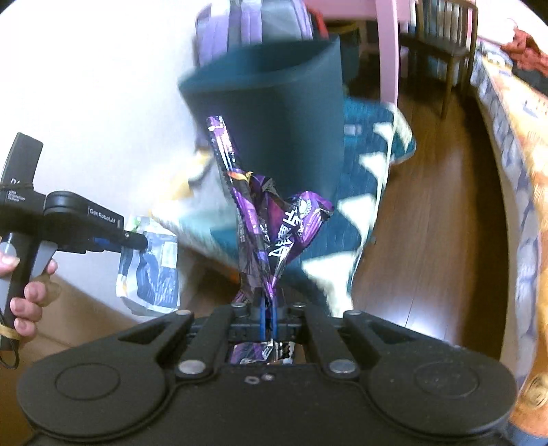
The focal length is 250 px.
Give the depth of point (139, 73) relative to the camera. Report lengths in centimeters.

45.5 cm

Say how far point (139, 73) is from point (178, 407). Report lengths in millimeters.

648 mm

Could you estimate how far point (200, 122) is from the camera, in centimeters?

33.6 cm

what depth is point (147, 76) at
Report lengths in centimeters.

47.6 cm

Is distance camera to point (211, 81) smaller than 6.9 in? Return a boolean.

False

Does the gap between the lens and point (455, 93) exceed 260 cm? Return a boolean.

False

